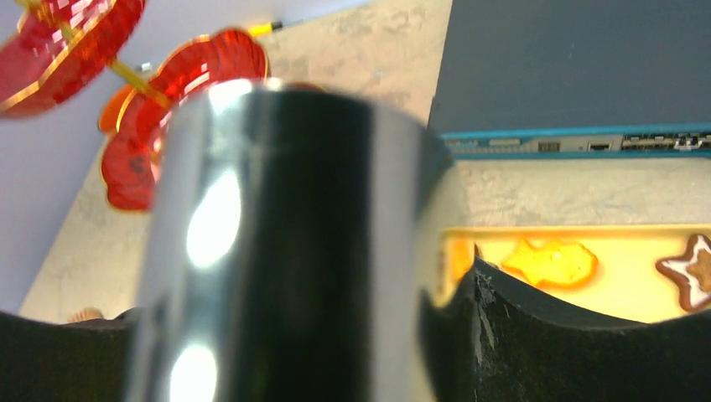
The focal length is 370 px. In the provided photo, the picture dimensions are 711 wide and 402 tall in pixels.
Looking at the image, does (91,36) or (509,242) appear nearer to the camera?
(91,36)

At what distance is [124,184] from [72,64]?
145 mm

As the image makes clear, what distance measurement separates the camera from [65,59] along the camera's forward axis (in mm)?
198

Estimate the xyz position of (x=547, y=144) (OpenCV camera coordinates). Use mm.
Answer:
(150, -51, 295)

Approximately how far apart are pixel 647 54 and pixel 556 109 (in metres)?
0.075

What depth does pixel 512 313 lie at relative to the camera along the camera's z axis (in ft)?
0.242

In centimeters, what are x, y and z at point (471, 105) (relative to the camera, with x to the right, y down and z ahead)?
(9.5, -8.9, 31.8)

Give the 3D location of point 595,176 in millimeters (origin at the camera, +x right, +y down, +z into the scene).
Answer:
(188, -25, 292)

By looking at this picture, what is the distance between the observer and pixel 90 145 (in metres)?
0.692

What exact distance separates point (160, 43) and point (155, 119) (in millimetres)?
457

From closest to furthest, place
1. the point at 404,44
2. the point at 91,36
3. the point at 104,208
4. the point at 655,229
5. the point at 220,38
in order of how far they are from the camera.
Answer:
1. the point at 91,36
2. the point at 655,229
3. the point at 220,38
4. the point at 404,44
5. the point at 104,208

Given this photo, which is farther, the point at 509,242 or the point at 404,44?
the point at 404,44

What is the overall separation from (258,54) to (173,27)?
0.479 meters

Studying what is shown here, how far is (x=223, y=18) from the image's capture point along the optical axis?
61.9 centimetres

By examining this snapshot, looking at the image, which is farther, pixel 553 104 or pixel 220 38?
pixel 220 38

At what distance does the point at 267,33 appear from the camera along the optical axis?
0.592 metres

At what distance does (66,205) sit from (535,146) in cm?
76.4

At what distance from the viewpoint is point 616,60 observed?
11.00 inches

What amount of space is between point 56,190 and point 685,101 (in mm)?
864

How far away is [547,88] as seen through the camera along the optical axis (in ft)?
0.965

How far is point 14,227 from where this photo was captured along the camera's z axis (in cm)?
59.0

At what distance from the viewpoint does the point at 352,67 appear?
469 millimetres

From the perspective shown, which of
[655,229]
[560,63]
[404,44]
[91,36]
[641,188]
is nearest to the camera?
[91,36]
